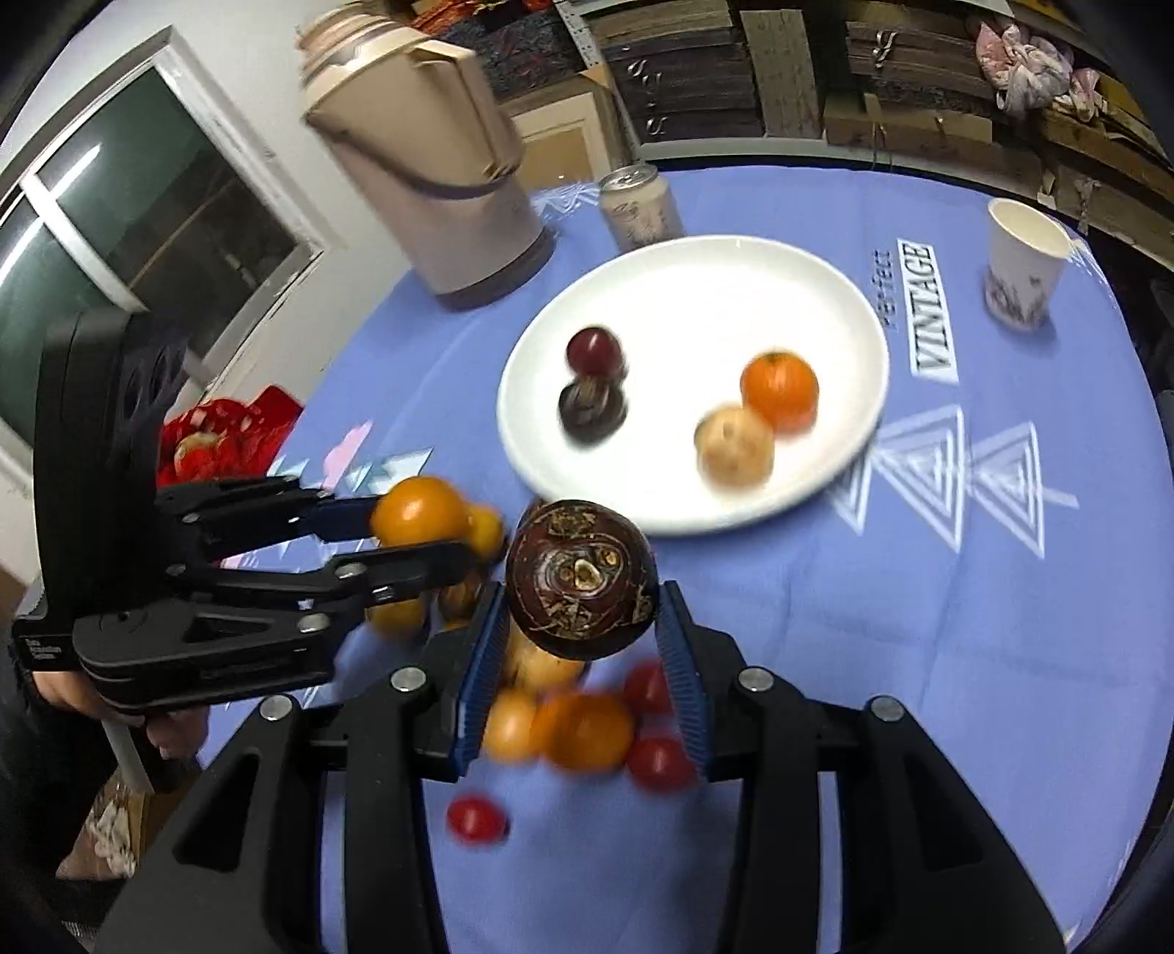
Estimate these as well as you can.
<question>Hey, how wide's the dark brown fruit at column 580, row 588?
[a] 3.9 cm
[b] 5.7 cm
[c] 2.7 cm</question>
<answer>[a] 3.9 cm</answer>
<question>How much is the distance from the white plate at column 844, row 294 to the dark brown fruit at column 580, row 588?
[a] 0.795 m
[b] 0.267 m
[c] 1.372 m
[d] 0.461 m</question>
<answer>[b] 0.267 m</answer>
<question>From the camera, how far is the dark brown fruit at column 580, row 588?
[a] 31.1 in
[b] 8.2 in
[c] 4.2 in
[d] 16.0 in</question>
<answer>[c] 4.2 in</answer>
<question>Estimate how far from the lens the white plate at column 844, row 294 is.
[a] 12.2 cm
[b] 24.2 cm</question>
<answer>[b] 24.2 cm</answer>
